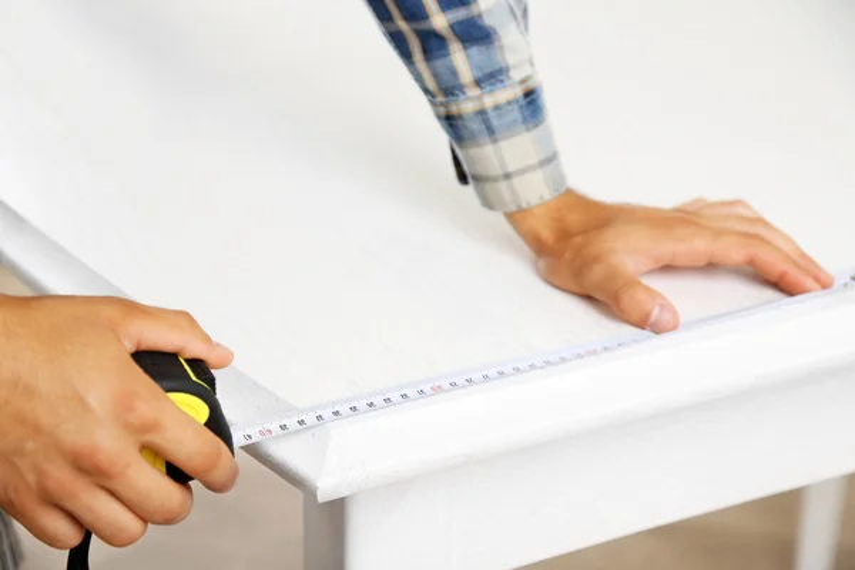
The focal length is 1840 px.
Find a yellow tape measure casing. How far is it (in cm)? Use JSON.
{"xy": [187, 398], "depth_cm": 88.0}
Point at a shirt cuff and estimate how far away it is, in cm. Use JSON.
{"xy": [505, 146], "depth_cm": 120.2}
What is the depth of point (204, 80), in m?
1.560
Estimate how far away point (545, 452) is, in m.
0.957
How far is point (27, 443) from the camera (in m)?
0.855
